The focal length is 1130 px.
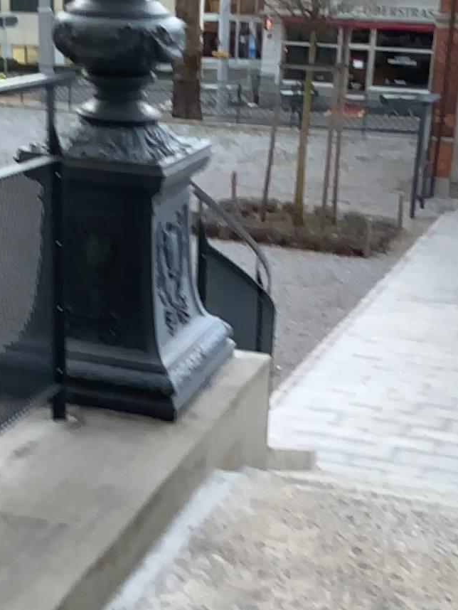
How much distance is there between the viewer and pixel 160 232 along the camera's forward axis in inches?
140

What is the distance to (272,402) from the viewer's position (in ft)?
13.8

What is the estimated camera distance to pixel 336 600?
2771 mm

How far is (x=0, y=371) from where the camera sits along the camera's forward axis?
3.09 m

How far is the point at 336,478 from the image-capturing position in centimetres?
356

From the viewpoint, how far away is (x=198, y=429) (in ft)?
11.1

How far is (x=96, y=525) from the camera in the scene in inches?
109

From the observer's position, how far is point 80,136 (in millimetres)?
3334

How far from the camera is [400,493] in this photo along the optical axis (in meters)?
3.43
